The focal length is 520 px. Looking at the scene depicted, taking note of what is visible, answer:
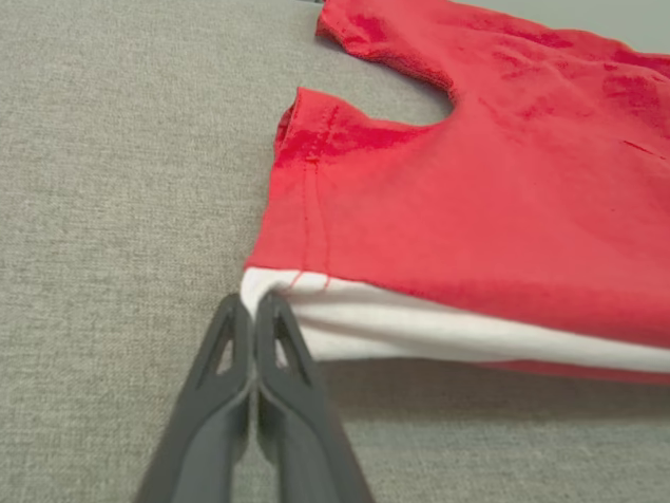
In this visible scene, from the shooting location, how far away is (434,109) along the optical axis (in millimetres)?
282

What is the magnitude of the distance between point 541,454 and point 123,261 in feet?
0.45

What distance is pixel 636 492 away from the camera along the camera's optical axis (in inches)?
6.31

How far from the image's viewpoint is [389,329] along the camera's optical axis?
0.12 metres

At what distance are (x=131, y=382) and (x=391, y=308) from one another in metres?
0.07

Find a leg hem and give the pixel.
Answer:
(300, 299)

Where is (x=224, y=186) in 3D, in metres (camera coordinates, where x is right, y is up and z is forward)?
(-0.041, 0.024, 0.189)

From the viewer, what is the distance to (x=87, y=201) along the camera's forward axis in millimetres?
163

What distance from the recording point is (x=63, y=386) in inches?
4.75

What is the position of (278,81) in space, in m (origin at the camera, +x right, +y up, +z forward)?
(-0.028, 0.083, 0.255)

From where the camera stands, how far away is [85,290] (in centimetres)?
14.1

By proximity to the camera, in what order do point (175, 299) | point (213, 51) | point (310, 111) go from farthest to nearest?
1. point (213, 51)
2. point (310, 111)
3. point (175, 299)

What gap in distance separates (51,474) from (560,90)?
0.30 metres

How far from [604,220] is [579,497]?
124mm

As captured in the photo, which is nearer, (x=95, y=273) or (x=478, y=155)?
(x=95, y=273)

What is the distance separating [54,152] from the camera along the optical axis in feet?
0.57

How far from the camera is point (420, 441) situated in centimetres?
14.6

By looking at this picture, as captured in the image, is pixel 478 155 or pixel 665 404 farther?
pixel 478 155
